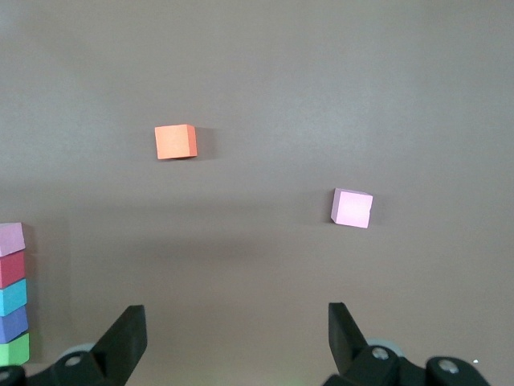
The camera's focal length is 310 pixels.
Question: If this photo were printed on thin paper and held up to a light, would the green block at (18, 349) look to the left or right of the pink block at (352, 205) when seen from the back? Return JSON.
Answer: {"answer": "right"}

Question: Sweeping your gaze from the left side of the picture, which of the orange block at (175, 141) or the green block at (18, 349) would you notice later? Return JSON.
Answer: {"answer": "the orange block"}

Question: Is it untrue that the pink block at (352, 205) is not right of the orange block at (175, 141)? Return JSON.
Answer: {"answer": "yes"}

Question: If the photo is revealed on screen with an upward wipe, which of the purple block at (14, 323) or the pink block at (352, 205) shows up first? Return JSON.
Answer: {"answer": "the purple block"}

